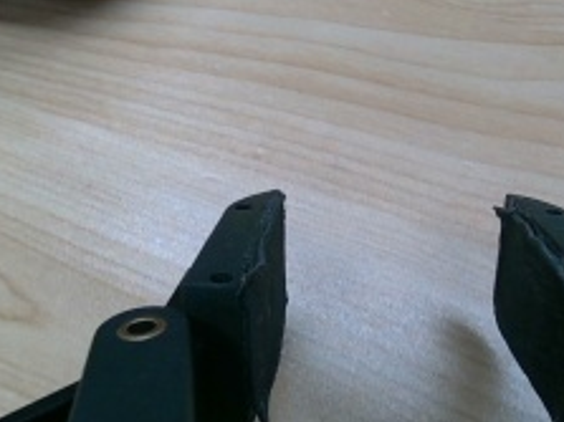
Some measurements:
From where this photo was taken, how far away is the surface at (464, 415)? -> Depth: 10.2 centimetres.
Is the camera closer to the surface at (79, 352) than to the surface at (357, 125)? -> yes
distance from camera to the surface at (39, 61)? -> It's 16.3 centimetres away.
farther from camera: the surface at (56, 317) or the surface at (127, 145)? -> The surface at (127, 145).
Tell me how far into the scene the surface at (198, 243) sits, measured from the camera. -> The camera is 12.8 centimetres from the surface at (198, 243).
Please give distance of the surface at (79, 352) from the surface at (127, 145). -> approx 5.4 centimetres
